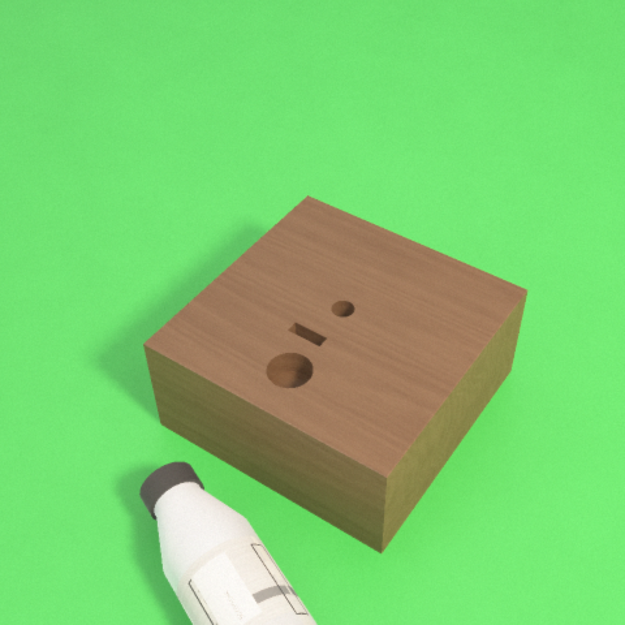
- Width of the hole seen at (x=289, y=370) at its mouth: 0.9 in
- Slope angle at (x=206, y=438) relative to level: 90°
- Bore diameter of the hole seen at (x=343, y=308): 0.5 in
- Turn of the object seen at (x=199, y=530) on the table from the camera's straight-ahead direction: 31°
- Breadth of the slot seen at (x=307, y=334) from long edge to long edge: 0.3 in
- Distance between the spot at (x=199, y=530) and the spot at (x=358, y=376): 4.3 in
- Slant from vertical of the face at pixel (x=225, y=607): 63°
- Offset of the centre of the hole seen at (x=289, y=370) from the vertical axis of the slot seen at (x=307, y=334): 1.0 in
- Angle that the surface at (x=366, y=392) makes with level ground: 0°
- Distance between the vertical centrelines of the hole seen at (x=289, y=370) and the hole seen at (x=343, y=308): 2.0 in
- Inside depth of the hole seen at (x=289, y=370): 0.6 in
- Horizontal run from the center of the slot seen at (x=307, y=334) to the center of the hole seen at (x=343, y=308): 1.1 in
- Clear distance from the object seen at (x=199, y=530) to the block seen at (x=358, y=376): 1.0 in
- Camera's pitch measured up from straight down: 44°
